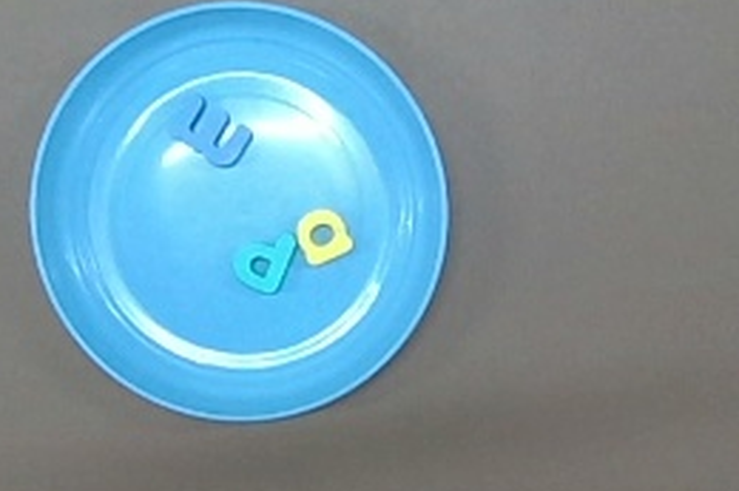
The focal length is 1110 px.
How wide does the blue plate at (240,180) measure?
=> 19.9 centimeters, roughly.
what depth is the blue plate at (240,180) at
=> I'd estimate 53.9 centimeters.
